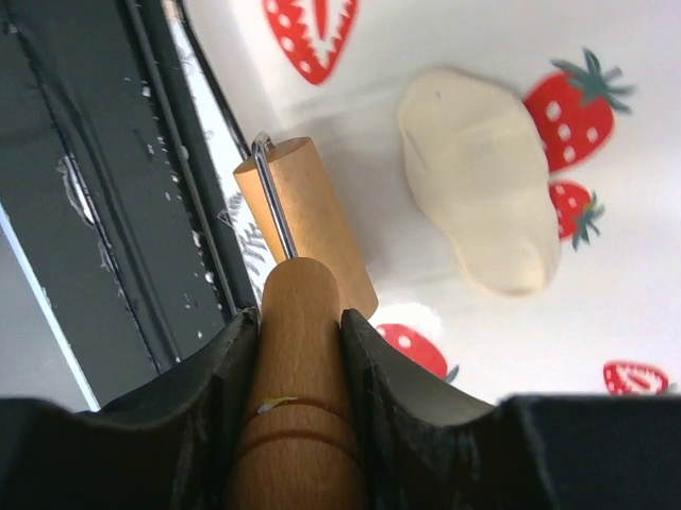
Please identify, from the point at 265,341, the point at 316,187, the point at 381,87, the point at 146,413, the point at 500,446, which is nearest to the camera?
the point at 500,446

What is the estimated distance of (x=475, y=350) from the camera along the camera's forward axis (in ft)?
0.942

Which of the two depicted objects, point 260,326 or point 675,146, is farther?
point 675,146

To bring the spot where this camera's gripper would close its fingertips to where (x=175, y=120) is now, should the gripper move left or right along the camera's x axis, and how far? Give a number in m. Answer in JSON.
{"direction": "left", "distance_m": 0.079}

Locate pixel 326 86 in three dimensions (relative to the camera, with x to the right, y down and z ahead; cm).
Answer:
(-0.8, -8.7, 23.8)

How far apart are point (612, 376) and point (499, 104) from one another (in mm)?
177

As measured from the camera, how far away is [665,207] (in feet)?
0.818

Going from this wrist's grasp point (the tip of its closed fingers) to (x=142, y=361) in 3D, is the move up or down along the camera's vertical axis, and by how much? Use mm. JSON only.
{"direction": "down", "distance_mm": 54}

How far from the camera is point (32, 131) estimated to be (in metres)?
0.255

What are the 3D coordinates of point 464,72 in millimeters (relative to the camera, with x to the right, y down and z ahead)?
(60, -89, 231)

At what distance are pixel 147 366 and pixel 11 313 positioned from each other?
10.4cm

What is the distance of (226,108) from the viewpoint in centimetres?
24.6

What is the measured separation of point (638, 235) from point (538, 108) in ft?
0.289

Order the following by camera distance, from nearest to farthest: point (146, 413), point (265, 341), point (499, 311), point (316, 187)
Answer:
point (146, 413)
point (265, 341)
point (316, 187)
point (499, 311)

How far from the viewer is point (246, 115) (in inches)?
9.69

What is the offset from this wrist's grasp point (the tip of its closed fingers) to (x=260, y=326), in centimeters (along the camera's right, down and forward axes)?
(-1.1, 0.2, -0.8)

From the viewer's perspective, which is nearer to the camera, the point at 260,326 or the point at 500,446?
the point at 500,446

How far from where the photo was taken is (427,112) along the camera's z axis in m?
0.239

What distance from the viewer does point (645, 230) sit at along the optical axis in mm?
254

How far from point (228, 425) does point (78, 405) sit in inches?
11.80

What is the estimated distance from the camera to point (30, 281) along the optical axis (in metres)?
0.292

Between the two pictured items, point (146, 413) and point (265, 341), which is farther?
point (265, 341)

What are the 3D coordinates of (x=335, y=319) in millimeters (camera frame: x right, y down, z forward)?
(-2, 20, 141)

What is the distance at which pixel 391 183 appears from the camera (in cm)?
25.4

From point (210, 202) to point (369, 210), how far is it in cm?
9.4

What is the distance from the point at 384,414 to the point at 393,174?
187mm

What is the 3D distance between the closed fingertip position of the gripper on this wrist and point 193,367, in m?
0.059
